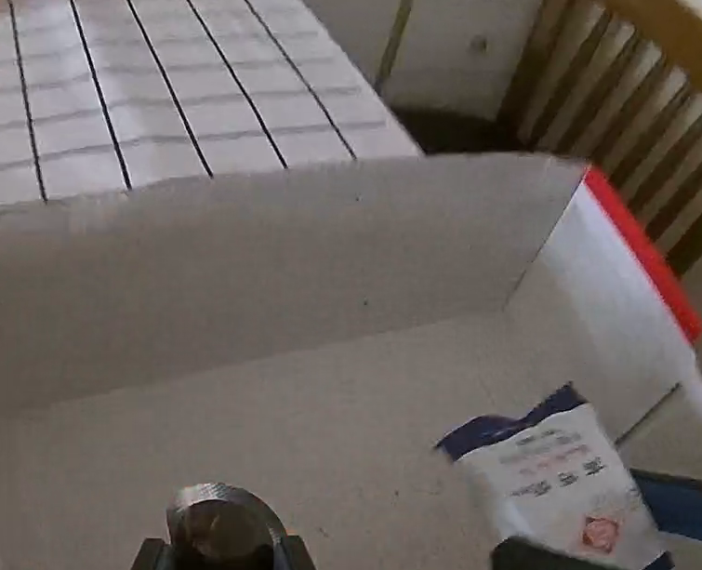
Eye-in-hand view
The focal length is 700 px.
depth reading for the spot at pixel (364, 317) ... 322 mm.
depth reading for the spot at pixel (376, 54) ... 945 mm.
depth reading for the spot at pixel (436, 187) ... 272 mm.
